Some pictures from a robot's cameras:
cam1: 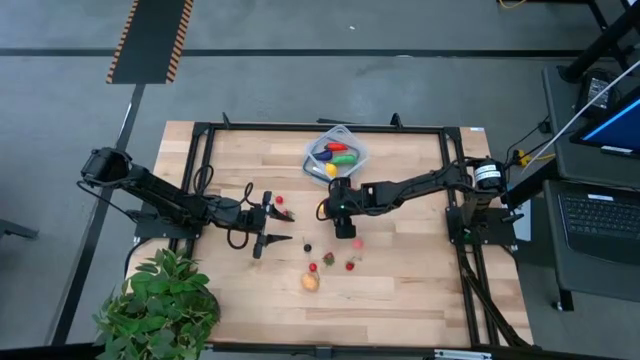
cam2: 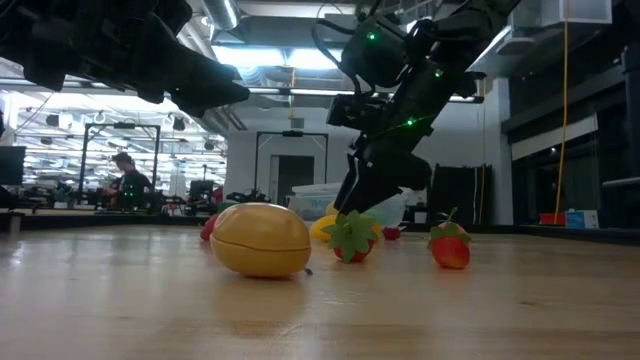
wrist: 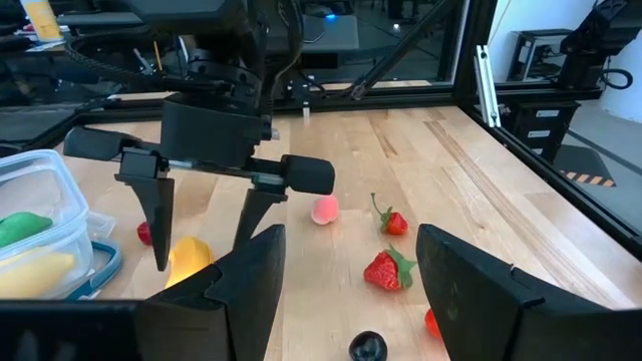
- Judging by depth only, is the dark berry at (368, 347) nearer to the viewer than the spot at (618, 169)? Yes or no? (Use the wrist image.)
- yes
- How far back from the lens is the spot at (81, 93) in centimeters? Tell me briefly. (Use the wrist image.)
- 278.9 cm.
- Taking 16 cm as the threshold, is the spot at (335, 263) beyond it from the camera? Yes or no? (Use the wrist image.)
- yes
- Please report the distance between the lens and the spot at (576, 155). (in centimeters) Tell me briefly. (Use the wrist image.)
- Estimated at 208.3 cm.
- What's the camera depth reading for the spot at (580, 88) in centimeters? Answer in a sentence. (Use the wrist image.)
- The spot at (580, 88) sits about 63.9 cm away.
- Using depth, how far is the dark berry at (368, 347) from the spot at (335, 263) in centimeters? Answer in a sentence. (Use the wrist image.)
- It comes to 9.8 cm.
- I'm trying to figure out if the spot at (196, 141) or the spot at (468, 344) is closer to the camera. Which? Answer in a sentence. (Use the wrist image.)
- That's the spot at (468, 344).
